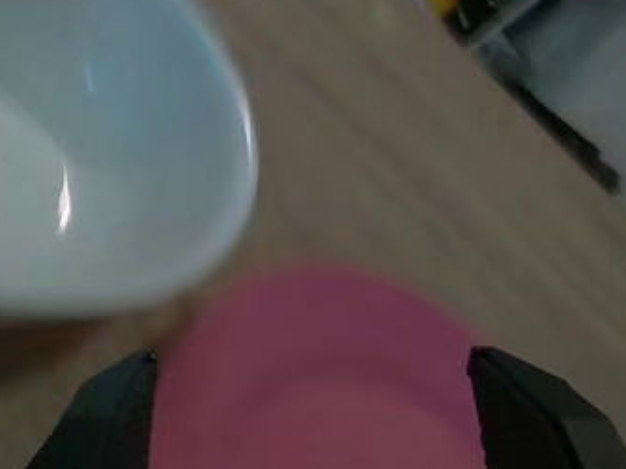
**Question:** Check which of the spot at pixel (x=421, y=133) and the spot at pixel (x=565, y=159) is farther from the camera.
**Answer:** The spot at pixel (x=565, y=159) is deeper.

**Question:** Find the distance between the spot at pixel (x=497, y=251) and the camera. Measure in m.
**Answer:** 0.439m.

**Question:** what is distance of the spot at pixel (x=488, y=303) to the camera
Measure in m.
**Answer:** The spot at pixel (x=488, y=303) sits about 0.392m away.

**Question:** distance the spot at pixel (x=327, y=378) and the spot at pixel (x=565, y=159)
Measure in m.
**Answer:** 0.443m or so.

**Question:** Find the real distance, not the image one, between the spot at pixel (x=497, y=251) and the spot at pixel (x=94, y=466). Measure in m.
**Answer:** Roughly 0.387m in a straight line.

**Question:** Measure the spot at pixel (x=488, y=303) to the spot at pixel (x=384, y=374), straight line. Measure in m.
**Answer:** The distance is about 0.145m.

**Question:** In this picture, how far from the camera is the spot at pixel (x=327, y=378) (m)?
**Answer:** The depth is 0.241m.

**Question:** Estimate how far from the lens the spot at pixel (x=94, y=466) is. Measure in m.
**Answer:** Roughly 0.073m from the viewpoint.

